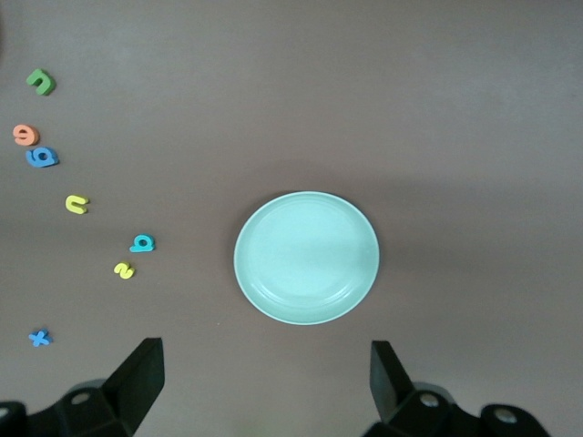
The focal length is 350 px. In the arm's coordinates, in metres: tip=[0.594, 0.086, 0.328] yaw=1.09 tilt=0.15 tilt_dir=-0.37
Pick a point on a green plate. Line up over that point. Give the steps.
Green plate: at (307, 258)
Going straight down, the gripper lands at: (278, 203)
Error right in the picture ≈ 0.039 m
Error up in the picture ≈ -0.085 m
Picture right, in the arm's axes = (cos(yaw), sin(yaw)) = (cos(1.09), sin(1.09)) = (0.462, 0.887)
Picture up, in the arm's axes = (-sin(yaw), cos(yaw)) = (-0.887, 0.462)
Move = error right · picture right + error up · picture up = 0.039 · (0.462, 0.887) + (-0.085) · (-0.887, 0.462) = (0.093, -0.005) m
Goal = tip + move = (0.594, 0.086) + (0.093, -0.005) = (0.687, 0.081) m
Distance to move = √(0.093² + (-0.005)²) = 0.093 m
Lined up before moving (within 0.02 m)? 0.093 ≥ 0.02, so no
